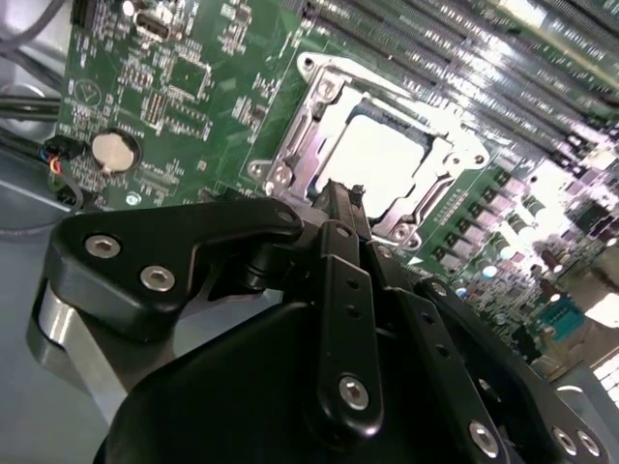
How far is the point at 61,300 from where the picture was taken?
0.07 meters

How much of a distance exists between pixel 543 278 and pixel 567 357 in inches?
1.91

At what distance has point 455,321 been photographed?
0.352ft

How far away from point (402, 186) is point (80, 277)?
0.499 feet

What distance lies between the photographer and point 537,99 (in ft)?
0.55

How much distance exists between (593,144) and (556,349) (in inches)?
5.08

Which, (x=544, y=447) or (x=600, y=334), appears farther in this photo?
(x=600, y=334)

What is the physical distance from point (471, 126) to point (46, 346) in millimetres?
178

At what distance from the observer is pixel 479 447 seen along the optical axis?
0.204 feet

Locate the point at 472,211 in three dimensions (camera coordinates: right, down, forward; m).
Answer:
(0.086, -0.010, 0.201)

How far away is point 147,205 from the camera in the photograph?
0.677 feet

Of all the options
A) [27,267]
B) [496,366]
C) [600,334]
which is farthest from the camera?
[600,334]

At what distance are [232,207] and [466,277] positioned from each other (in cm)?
17.0

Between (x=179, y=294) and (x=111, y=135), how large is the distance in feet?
0.46

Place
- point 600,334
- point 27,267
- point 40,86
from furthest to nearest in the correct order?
point 600,334 → point 40,86 → point 27,267

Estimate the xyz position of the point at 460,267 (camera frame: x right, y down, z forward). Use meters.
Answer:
(0.088, 0.022, 0.221)

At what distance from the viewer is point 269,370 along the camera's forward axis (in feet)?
0.22

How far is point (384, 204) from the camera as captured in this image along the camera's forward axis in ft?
0.64

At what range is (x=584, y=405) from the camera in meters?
0.20

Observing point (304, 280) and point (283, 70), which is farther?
point (283, 70)

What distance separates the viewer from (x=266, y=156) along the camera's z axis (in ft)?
0.62

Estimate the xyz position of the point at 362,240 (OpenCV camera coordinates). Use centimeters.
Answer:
(1.8, 0.3, 12.6)

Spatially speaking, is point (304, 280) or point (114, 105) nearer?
point (304, 280)
